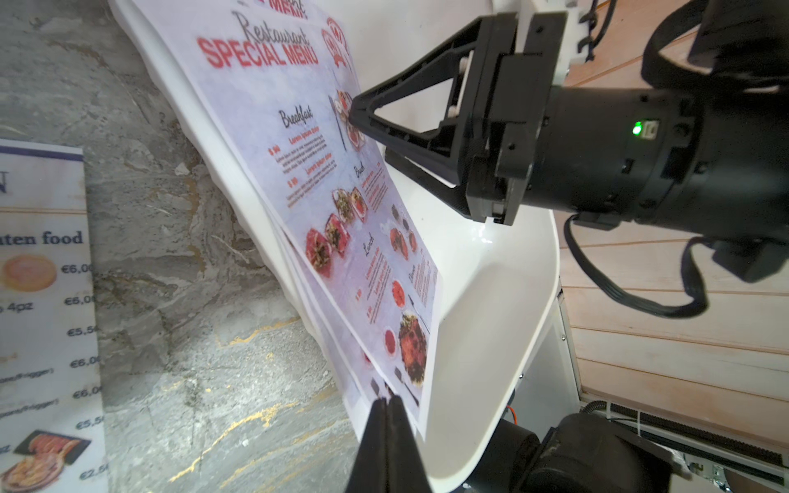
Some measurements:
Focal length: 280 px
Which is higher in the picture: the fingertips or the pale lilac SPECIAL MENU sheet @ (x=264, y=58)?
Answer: the pale lilac SPECIAL MENU sheet @ (x=264, y=58)
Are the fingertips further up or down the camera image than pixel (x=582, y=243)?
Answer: down
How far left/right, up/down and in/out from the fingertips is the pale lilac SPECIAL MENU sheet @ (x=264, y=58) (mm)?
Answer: left: 51, up: 103, forward: 73
